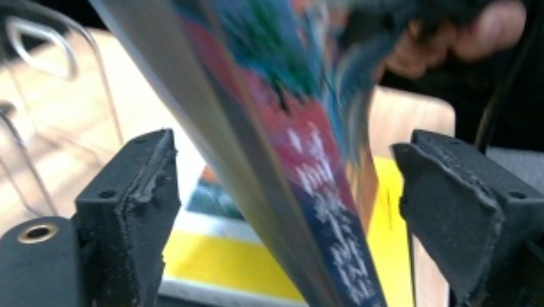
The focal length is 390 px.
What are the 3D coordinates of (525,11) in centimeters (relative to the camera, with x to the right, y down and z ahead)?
(12.3, -6.9, 19.1)

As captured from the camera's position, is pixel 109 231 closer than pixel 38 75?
Yes

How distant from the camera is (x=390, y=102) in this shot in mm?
504

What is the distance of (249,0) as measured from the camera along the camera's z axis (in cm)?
8.2

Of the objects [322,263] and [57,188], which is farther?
[57,188]

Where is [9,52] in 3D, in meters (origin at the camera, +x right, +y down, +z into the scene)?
(-0.239, -0.092, 0.348)

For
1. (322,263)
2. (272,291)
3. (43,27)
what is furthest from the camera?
(43,27)

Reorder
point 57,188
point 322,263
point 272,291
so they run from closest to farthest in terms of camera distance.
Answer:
point 322,263 < point 272,291 < point 57,188

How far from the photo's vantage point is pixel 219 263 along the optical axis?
236 millimetres

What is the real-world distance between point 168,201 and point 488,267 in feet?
0.24

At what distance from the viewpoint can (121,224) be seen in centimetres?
7.3

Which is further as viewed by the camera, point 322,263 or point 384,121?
point 384,121

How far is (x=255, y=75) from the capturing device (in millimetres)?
88

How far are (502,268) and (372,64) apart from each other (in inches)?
5.43

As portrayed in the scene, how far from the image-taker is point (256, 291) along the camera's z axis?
8.76 inches

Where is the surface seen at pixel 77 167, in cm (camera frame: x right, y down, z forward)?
(-19.3, 1.4, 37.8)

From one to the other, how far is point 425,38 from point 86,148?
0.33m

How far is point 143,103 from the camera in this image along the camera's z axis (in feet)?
1.57

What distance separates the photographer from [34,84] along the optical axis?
14.13 inches

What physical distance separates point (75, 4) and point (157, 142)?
1.56m

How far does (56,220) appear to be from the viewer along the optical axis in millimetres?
73

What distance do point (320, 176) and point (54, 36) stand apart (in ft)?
0.97

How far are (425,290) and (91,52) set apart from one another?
31.4 cm
